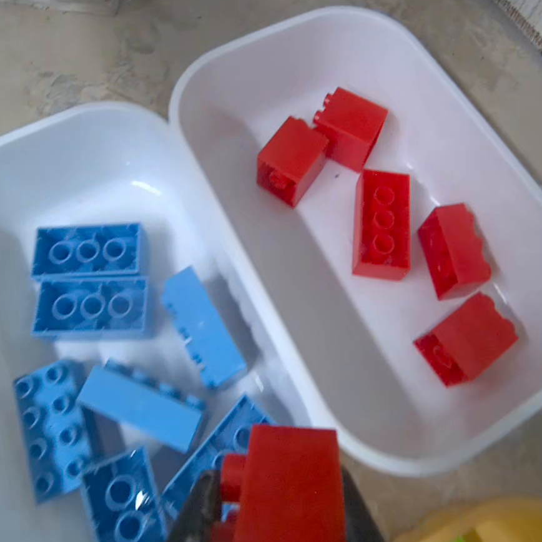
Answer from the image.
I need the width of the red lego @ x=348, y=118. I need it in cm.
4.3 centimeters.
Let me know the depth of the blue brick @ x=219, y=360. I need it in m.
0.229 meters.
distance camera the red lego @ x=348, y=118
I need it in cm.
28.1 centimeters.
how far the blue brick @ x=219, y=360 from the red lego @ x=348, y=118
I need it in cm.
16.9 centimeters.
